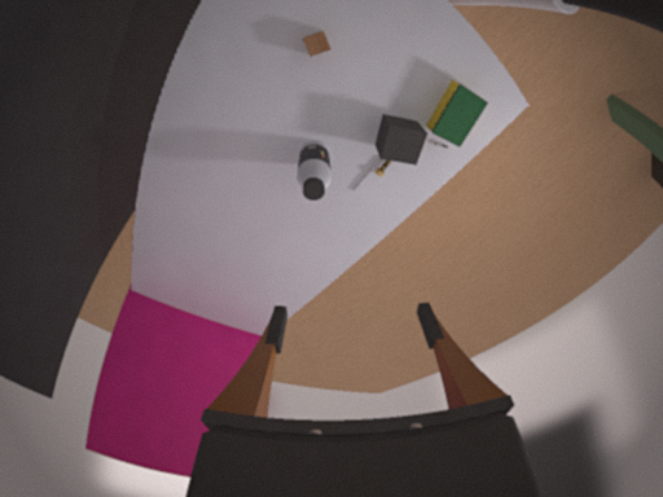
Depth reading at the block at pixel x=400, y=140? Roughly is fine. Tell me briefly. Roughly 36 centimeters.
What is the distance between the camera and the sponge at pixel x=456, y=114? Roughly is fine. Answer in a sentence. It's about 34 centimeters away.
Which of these is closer to the viewer: the cube at pixel x=316, y=43 or the bolt at pixel x=382, y=168? Answer in a sentence. It looks like the cube is nearer.
